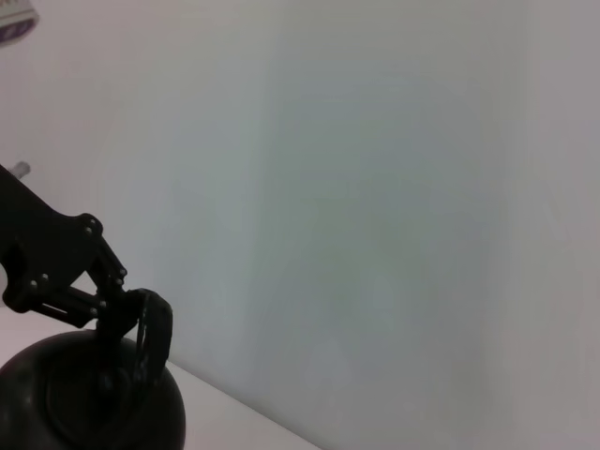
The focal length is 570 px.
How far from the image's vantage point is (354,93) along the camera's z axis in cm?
49.1

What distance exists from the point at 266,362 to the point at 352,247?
0.167 meters

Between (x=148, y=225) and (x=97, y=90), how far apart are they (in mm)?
213

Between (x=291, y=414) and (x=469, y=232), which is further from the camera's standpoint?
(x=291, y=414)

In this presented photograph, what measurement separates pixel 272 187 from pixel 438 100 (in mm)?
193

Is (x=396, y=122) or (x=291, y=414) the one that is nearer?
(x=396, y=122)

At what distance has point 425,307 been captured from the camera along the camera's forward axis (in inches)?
17.96

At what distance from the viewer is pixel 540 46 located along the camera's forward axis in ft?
1.270

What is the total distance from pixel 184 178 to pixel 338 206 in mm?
231

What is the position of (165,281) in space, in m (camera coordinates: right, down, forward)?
(-0.172, 0.068, 0.695)

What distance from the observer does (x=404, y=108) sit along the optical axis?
0.459m

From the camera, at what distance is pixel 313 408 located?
0.541 meters

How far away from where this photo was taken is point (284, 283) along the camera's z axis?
56.0 centimetres

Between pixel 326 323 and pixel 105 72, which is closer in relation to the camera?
pixel 326 323

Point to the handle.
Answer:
(149, 329)

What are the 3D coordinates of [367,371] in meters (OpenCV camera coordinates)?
(0.053, 0.127, 0.498)

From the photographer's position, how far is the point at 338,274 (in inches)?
20.18

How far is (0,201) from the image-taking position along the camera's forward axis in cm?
29.4
